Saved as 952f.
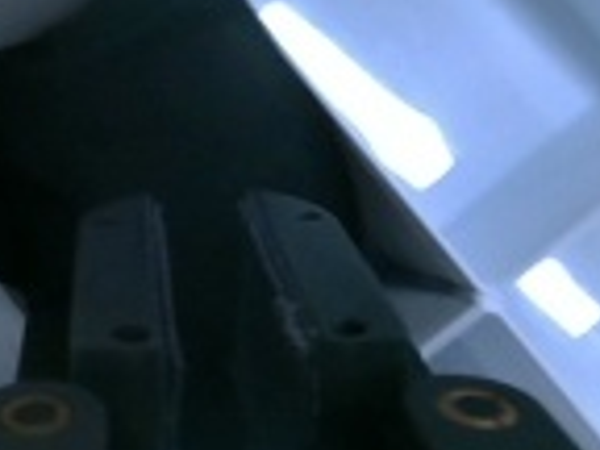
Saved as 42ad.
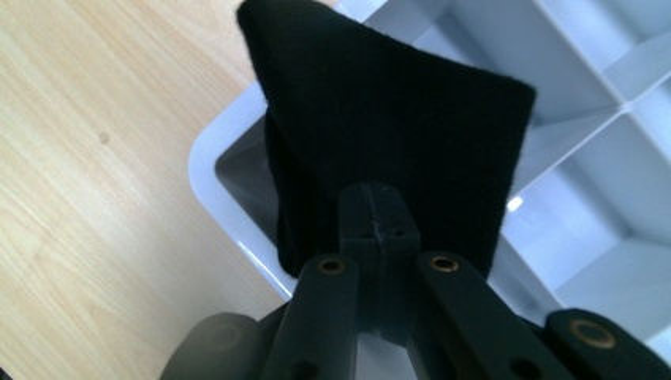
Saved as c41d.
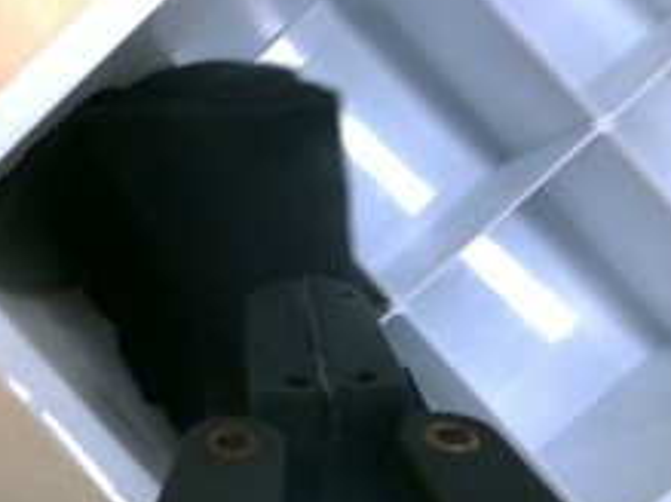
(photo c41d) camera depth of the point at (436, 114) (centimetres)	20
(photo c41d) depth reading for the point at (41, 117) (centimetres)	12
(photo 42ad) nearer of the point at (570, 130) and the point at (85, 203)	point at (570, 130)
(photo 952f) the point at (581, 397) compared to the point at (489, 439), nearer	point at (489, 439)
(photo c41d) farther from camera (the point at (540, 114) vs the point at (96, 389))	point at (540, 114)
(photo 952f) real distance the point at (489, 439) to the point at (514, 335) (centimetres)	7
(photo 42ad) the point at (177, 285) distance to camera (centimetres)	20
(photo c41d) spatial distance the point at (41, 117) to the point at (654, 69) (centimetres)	13
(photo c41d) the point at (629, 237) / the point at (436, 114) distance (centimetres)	6
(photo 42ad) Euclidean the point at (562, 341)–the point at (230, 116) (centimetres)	9
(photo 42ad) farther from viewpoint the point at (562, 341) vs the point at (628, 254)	point at (628, 254)
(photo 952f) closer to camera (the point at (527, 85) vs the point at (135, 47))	point at (135, 47)
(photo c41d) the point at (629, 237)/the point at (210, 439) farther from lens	point at (629, 237)
